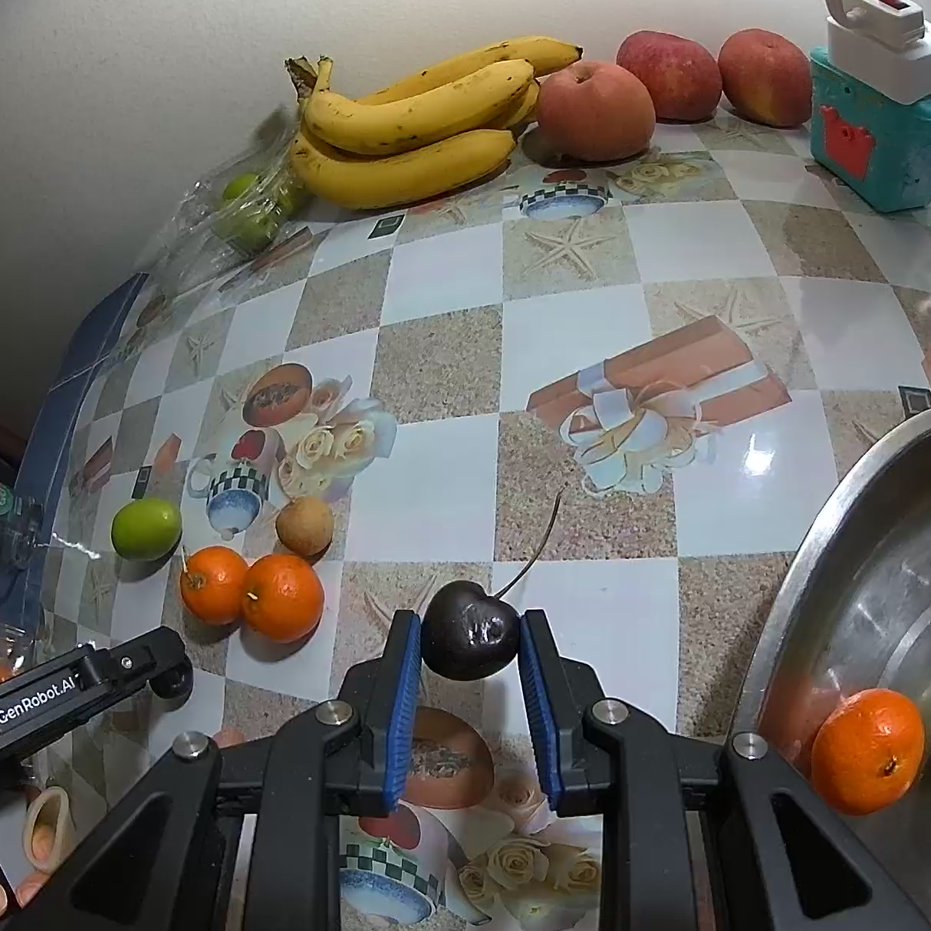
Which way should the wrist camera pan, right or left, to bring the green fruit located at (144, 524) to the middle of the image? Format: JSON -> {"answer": "left"}
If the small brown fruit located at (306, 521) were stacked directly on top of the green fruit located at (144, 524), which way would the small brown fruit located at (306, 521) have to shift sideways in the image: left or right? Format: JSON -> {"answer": "left"}
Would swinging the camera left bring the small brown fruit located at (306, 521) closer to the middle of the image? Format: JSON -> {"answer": "yes"}
